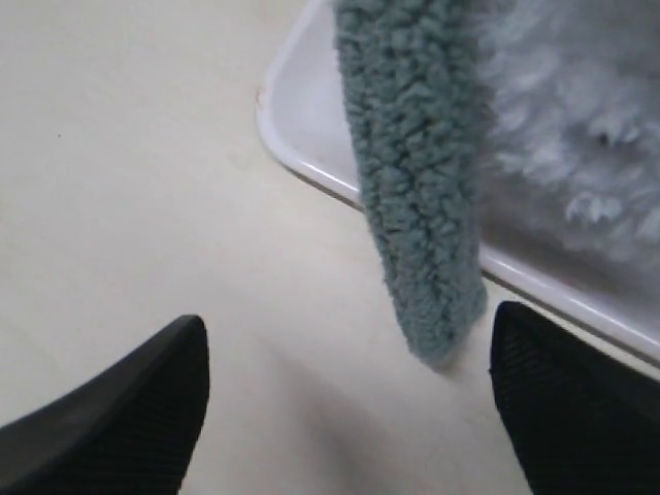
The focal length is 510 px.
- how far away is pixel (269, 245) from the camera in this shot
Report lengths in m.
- Around 0.207 m.
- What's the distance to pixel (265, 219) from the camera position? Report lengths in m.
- Around 0.210 m.
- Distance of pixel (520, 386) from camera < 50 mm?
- No.
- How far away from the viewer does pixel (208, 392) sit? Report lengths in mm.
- Around 121 mm.
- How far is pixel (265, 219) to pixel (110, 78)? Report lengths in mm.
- Around 117 mm.
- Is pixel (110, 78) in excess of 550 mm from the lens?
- No.
